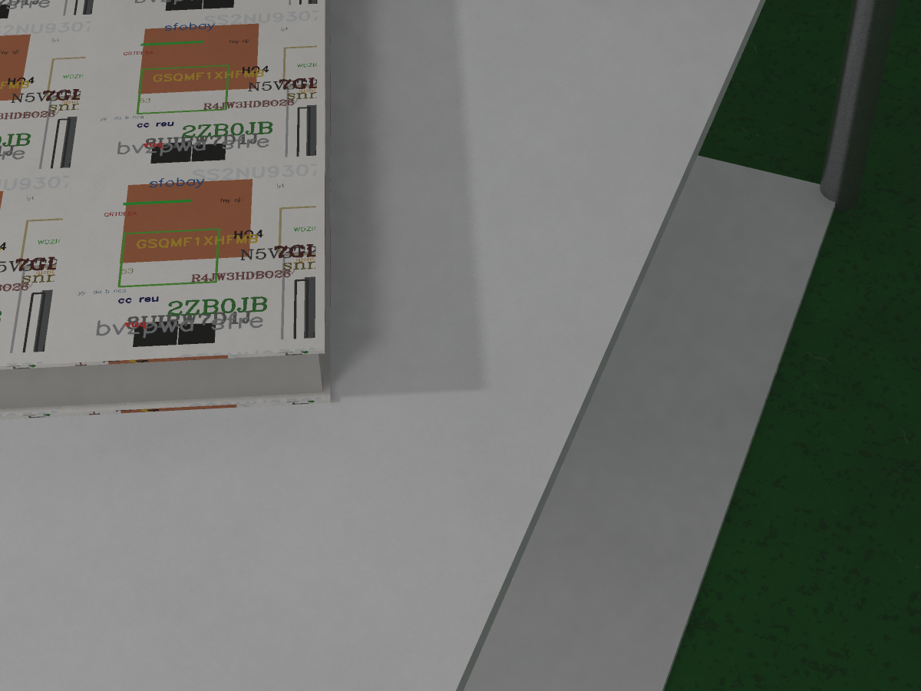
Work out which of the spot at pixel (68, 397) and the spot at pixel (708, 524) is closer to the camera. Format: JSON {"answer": "spot at pixel (68, 397)"}
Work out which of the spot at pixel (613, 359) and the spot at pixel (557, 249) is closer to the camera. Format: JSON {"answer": "spot at pixel (557, 249)"}
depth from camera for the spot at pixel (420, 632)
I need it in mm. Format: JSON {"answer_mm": 335}
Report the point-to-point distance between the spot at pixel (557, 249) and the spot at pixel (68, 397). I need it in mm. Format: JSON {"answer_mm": 111}
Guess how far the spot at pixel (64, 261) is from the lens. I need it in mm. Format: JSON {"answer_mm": 378}
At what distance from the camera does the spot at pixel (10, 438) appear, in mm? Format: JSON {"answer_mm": 368}
